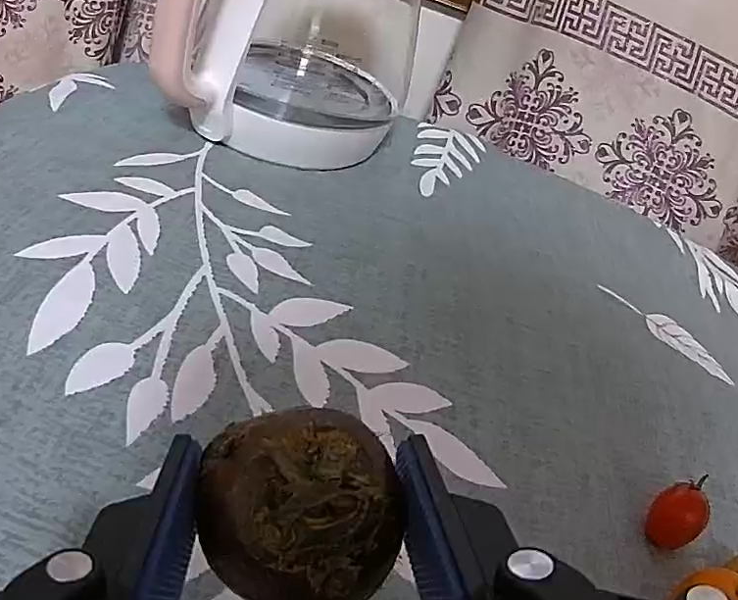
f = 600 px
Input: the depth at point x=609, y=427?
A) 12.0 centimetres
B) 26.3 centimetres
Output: B
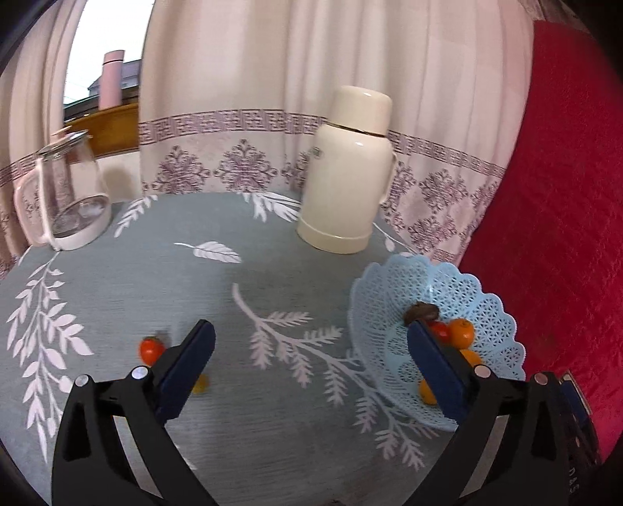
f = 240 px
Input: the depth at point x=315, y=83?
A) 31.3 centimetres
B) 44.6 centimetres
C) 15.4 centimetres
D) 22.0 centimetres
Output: B
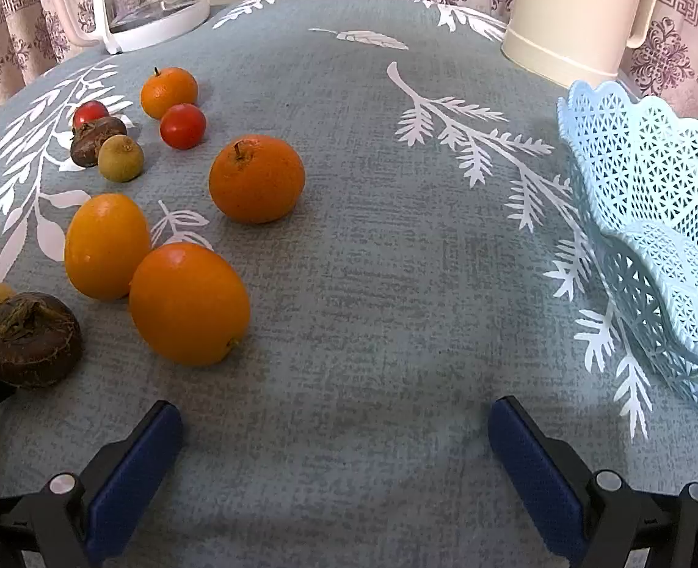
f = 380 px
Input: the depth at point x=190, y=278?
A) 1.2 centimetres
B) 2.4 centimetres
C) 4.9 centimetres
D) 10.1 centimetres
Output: D
